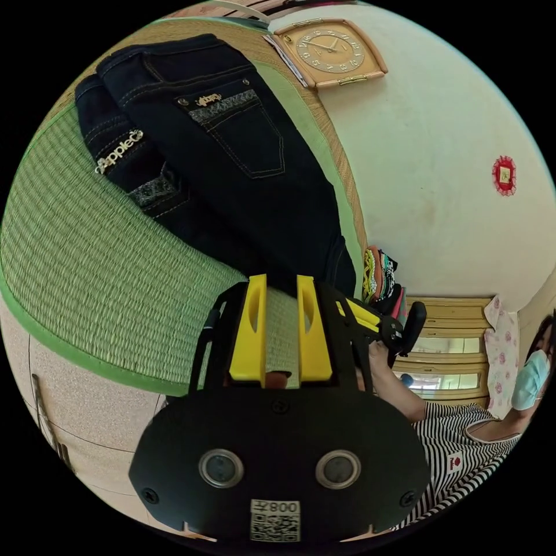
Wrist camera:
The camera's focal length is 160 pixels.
Prompt: What depth would a depth sensor at the camera report for point (337, 219)? No need to be exact.
Response: 51 cm.

Prompt: Figure out whether point (189, 168) or point (237, 145) is nearer the camera.
Response: Point (189, 168).

Prompt: How much farther than point (241, 275) is point (286, 355) from the camera? No need to be exact.
Response: 9 cm.

Prompt: Find the distance between point (402, 318) and the camera. No need to be exact.
Response: 135 cm.

Prompt: Has point (240, 149) got more than 40 cm of space between it and the camera?
Response: No.

Prompt: Can you measure point (237, 145) to point (241, 275)? No need to be exact.
Response: 20 cm.

